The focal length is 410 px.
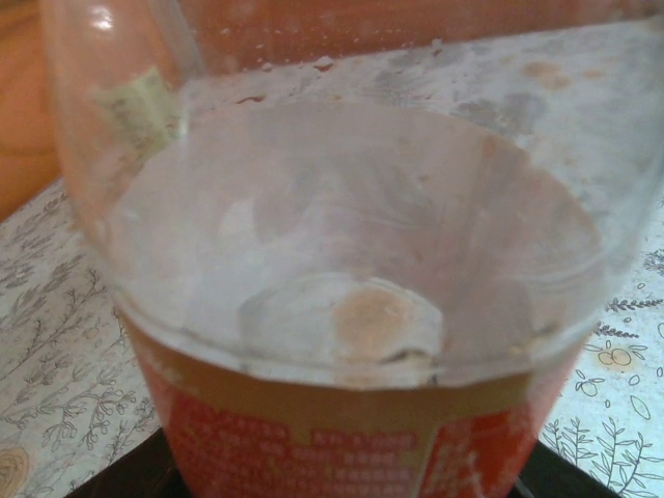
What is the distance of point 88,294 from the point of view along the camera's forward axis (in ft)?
1.038

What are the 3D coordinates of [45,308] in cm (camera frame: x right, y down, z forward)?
(-22.7, 4.8, 31.6)

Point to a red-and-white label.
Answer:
[348, 457]

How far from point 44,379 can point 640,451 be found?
32.6 cm

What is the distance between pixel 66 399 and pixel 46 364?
4.3 centimetres

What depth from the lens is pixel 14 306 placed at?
1.071ft

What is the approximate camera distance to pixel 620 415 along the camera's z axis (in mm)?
170

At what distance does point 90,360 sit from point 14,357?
6.8 centimetres

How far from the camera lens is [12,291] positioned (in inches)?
13.52

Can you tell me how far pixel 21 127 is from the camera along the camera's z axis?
0.508 meters

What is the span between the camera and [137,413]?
0.225m

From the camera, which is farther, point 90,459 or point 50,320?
point 50,320

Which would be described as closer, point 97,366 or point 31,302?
point 97,366

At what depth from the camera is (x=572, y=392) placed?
0.181 meters

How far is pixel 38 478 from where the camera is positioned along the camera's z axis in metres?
0.209

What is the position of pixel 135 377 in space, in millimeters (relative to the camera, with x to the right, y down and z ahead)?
(-120, 78, 244)

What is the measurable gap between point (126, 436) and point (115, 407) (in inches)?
0.91

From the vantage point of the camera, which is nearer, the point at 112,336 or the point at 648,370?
the point at 648,370
